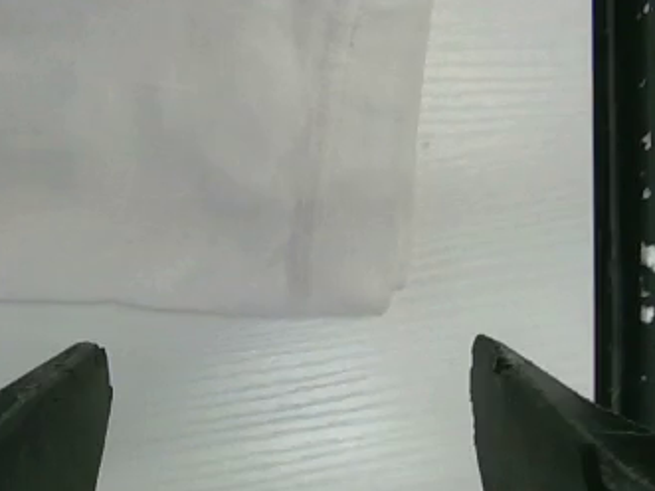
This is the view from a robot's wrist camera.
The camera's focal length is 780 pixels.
Prompt: Calculate the distance from the spot at (497, 387) to the spot at (618, 387). (Unit: inches) A rough figure will do. Tell me briefly.
Response: It comes to 6 in.

Prompt: Which object lies further away from the lens, the spot at (460, 288) or the spot at (497, 387)? Tell me briefly.
Response: The spot at (460, 288) is further away.

Prompt: Give me the depth of the spot at (590, 359). (Unit: inches) A rough figure will do. Tell me briefly.
Response: Roughly 10 in from the viewpoint.

Prompt: Camera distance of the spot at (618, 387)? (Unit: inches) A rough figure will do. Tell me briefly.
Response: The camera is 10 in from the spot at (618, 387).

Prompt: Judging from the image, how far is the spot at (420, 236) from the spot at (590, 359)? (Unit: inches) A rough figure will do. Tell me briefly.
Response: That's roughly 3 in.

Prompt: Say the depth of the spot at (505, 96). (Unit: inches) A rough figure will do. Tell me briefly.
Response: I'd estimate 9 in.

Prompt: Guess how far the spot at (420, 236) is from the lens. (Unit: inches) A rough figure will do. Tell me briefly.
Response: I'd estimate 9 in.

Prompt: How far from the camera would you say the spot at (224, 295) is? (Unit: inches) A rough figure will do. Tell me briefly.
Response: That's 9 in.

